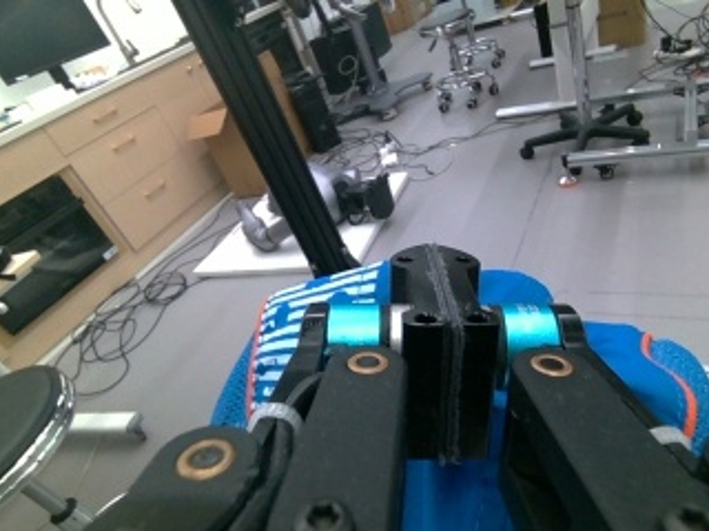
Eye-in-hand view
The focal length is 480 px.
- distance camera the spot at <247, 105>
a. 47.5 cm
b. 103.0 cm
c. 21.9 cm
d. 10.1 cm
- b
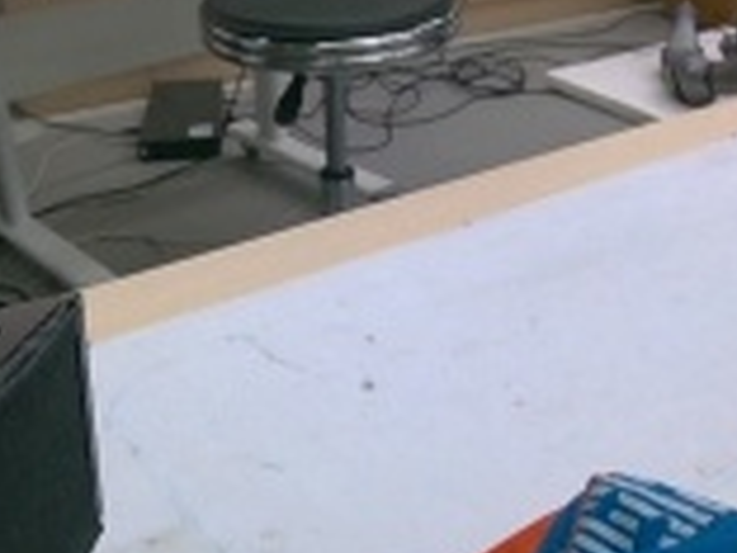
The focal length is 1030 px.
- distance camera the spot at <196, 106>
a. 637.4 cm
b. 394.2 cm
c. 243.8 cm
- c
